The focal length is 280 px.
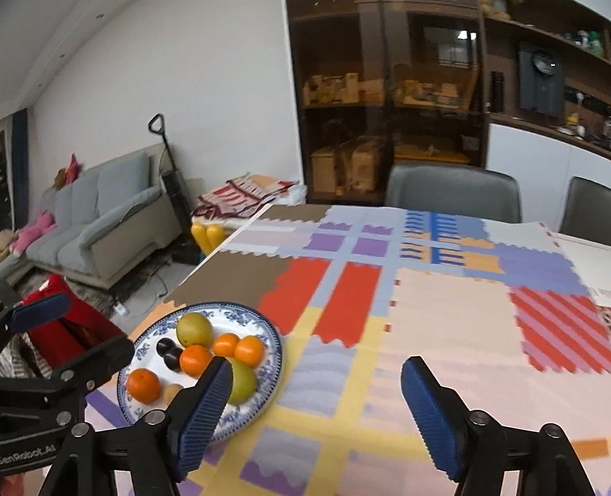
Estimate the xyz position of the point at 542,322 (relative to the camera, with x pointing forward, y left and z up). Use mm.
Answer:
(289, -336, -94)

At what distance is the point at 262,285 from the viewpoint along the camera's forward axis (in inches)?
17.30

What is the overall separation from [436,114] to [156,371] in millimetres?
1372

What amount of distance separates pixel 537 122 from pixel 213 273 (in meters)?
1.614

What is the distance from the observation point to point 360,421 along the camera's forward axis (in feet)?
0.744

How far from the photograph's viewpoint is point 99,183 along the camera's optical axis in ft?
6.734

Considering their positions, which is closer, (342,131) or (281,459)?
(281,459)

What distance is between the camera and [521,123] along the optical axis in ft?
2.570

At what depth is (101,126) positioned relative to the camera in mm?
2017

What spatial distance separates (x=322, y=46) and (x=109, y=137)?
212.2cm

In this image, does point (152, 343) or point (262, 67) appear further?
point (262, 67)

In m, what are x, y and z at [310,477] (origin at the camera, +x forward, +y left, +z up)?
(0.182, -0.002, -0.192)

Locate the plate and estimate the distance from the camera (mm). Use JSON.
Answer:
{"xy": [267, 334], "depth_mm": 327}

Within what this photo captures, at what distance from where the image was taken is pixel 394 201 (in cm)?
68.9

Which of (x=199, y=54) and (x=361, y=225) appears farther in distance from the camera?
(x=199, y=54)

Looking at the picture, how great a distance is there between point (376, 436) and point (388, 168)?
3.865 ft

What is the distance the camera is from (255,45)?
1.356m

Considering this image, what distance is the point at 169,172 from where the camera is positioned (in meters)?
1.731
